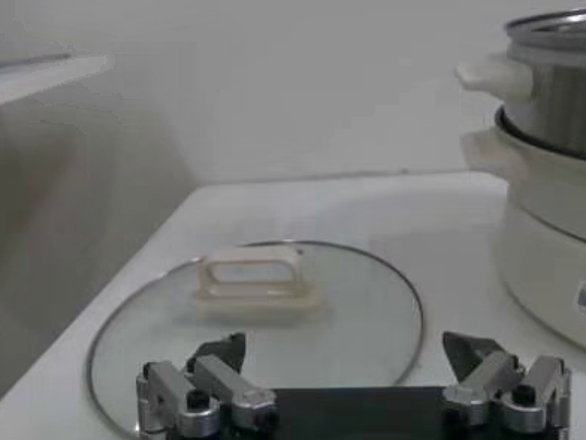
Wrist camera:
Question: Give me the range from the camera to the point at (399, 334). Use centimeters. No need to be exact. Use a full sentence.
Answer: The range from the camera to the point at (399, 334) is 39 cm.

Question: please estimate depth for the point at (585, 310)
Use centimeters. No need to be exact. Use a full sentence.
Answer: The point at (585, 310) lies at roughly 33 cm from the camera.

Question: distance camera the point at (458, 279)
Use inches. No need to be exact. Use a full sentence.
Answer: The point at (458, 279) has a depth from the camera of 18 in.

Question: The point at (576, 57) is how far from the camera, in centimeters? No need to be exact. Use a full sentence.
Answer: Seen from the camera, the point at (576, 57) lies at a depth of 28 cm.

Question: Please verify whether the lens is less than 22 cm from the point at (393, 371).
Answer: No

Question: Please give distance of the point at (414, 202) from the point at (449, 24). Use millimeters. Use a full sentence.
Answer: The direct distance between the point at (414, 202) and the point at (449, 24) works out to 240 mm.

